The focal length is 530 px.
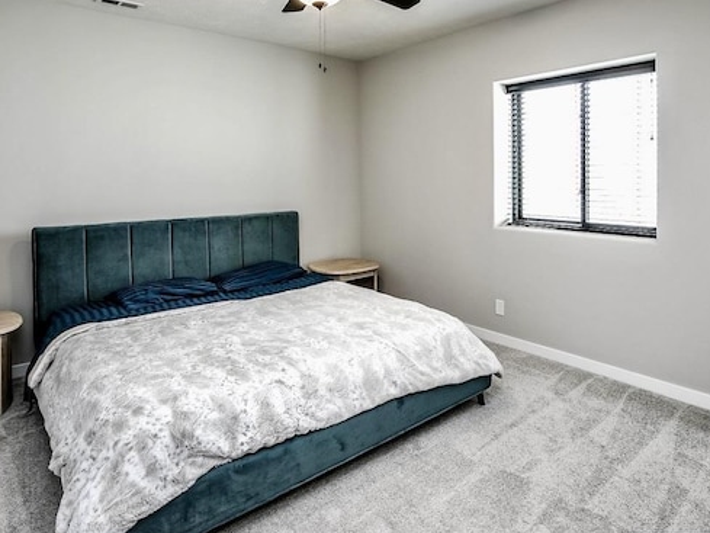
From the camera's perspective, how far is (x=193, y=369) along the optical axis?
2.34 metres

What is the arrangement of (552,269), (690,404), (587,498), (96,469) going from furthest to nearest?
(552,269) → (690,404) → (587,498) → (96,469)

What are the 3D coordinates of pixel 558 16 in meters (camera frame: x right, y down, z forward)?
(1.40, -1.72, 3.64)

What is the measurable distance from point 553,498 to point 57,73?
13.0ft

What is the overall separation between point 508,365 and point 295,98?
3.00m

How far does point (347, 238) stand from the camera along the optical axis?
17.8ft

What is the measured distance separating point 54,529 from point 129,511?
1.82 feet

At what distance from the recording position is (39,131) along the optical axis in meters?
3.62

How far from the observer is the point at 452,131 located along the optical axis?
14.7 ft

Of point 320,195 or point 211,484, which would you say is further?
point 320,195

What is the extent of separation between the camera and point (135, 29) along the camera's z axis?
12.9 ft

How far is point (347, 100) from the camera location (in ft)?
17.4

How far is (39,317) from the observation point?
352cm

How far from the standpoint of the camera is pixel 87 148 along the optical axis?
3.81 meters

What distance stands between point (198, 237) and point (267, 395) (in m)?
2.29

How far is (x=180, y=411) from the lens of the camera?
2019mm

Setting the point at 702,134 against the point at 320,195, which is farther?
the point at 320,195

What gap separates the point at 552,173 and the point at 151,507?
11.4ft

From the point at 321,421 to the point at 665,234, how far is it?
7.84 ft

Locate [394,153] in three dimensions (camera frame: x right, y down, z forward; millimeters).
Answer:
(377, -1082, 5062)

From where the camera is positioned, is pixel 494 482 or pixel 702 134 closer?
pixel 494 482

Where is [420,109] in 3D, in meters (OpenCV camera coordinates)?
(0.59, -1.40, 4.73)

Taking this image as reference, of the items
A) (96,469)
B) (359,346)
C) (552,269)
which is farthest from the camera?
(552,269)
